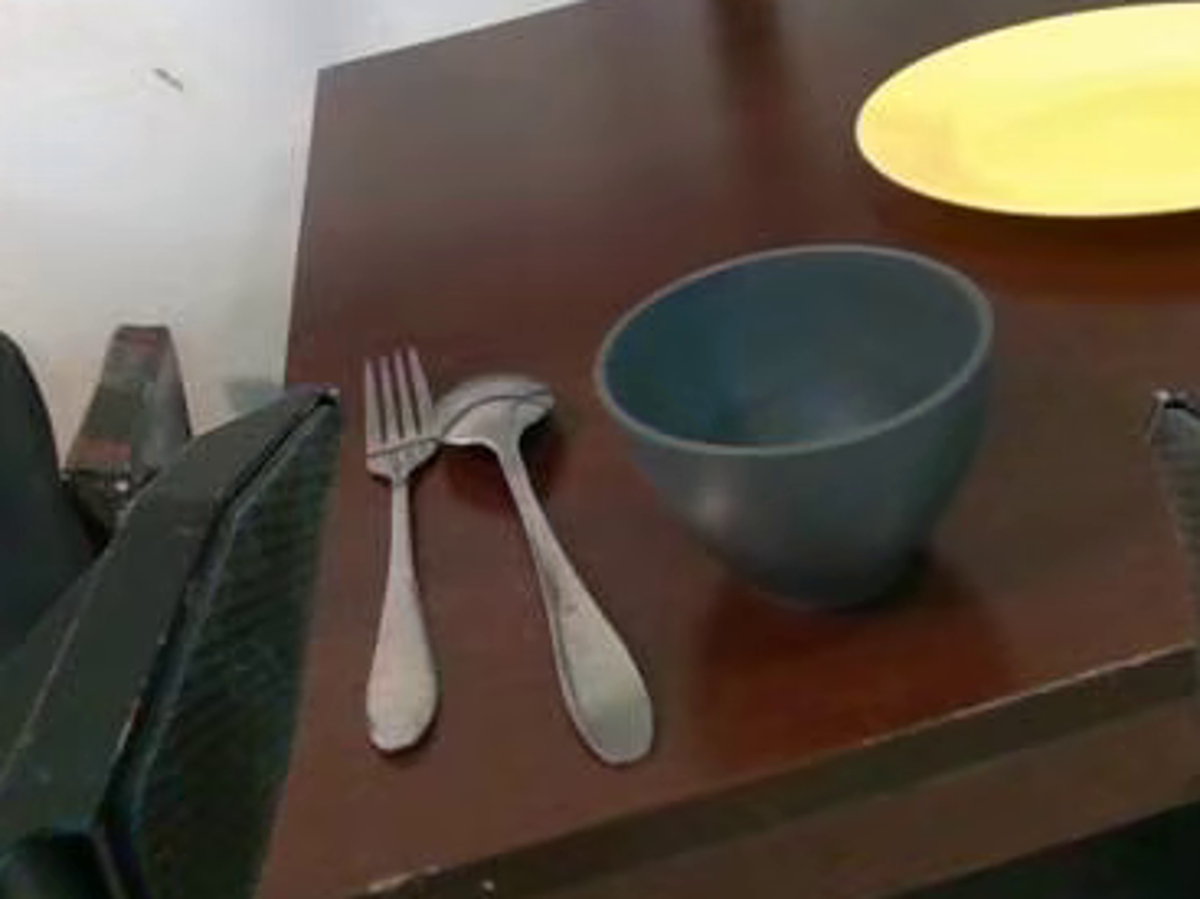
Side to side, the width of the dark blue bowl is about 9.1 cm.
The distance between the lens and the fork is 36.7 cm.
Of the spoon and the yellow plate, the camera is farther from the yellow plate.
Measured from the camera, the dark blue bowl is 34.3 cm away.
